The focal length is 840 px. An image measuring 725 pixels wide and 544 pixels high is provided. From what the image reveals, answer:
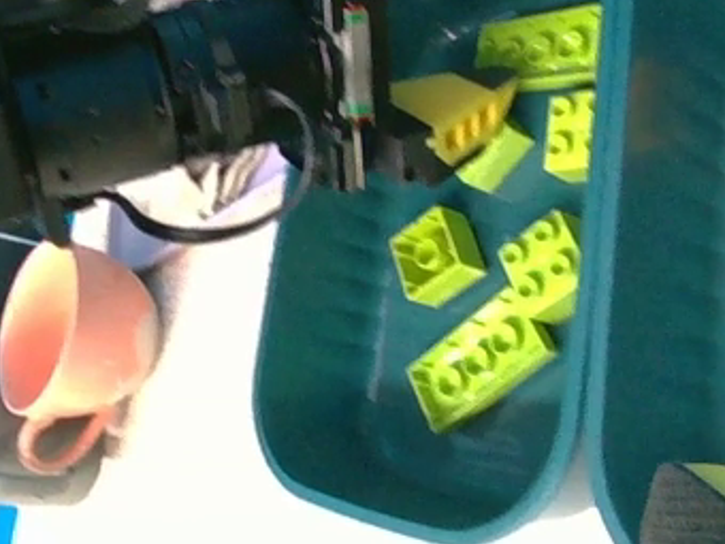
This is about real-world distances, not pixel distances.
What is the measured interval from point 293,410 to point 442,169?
5.14 inches

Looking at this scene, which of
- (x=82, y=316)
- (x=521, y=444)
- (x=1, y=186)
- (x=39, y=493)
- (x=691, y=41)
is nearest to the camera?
(x=1, y=186)

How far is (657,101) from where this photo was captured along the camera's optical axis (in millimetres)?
283

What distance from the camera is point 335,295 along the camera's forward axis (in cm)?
40.6

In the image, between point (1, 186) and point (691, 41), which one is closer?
point (1, 186)

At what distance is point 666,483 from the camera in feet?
0.312

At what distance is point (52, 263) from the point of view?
571mm

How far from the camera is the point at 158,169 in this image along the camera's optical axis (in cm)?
28.0

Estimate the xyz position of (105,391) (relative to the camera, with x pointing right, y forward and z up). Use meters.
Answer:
(-0.169, 0.542, -0.078)

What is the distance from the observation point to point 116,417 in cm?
59.1

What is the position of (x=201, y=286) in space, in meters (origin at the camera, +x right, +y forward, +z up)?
(-0.107, 0.546, -0.009)

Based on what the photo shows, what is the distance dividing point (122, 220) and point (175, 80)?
0.376 m

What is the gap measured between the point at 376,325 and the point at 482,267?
6.9 centimetres

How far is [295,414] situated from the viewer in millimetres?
383

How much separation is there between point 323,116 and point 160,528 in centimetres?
32.9

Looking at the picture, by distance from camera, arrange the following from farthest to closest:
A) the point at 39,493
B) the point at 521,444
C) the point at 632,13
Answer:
the point at 39,493 > the point at 521,444 > the point at 632,13

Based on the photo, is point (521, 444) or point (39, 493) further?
point (39, 493)

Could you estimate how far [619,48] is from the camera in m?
0.276

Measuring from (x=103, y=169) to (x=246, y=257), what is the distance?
254 millimetres

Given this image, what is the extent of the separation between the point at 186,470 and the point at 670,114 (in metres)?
0.355

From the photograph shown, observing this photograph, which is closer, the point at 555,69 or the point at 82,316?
the point at 555,69

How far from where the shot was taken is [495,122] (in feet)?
1.140

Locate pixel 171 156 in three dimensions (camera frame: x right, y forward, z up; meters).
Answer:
(-0.065, 0.276, 0.039)
